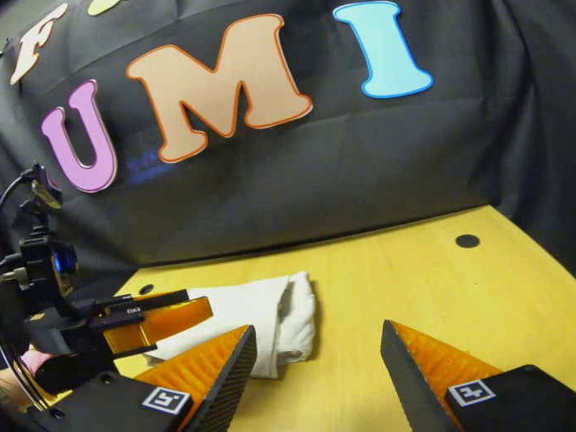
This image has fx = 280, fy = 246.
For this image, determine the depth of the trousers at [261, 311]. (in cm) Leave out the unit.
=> 43.4
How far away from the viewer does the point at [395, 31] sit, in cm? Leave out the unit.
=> 42.2
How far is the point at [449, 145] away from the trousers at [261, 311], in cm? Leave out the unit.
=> 55.8
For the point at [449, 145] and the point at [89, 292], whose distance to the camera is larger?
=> point at [89, 292]
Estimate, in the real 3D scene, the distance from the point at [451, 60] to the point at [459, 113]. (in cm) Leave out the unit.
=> 14.7
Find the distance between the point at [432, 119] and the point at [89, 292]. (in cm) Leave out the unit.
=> 127.9
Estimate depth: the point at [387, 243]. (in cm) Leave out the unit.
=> 58.8
